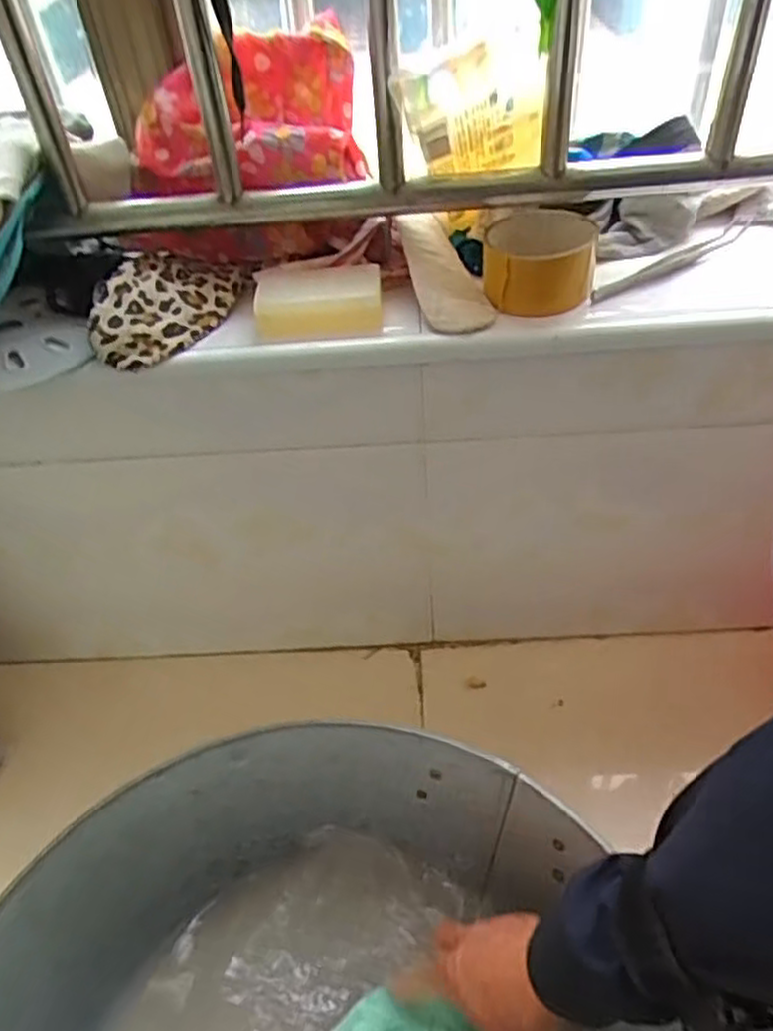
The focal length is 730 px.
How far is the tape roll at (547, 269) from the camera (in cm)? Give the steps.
Opposite edges: (482, 262), (595, 262)
Physical size ~ 8.9 cm
Size in pixels = 595 - 482 = 113 px
Depth = focal length * physical size / size in pixels = 730 * 8.9 / 113 = 57.5 cm
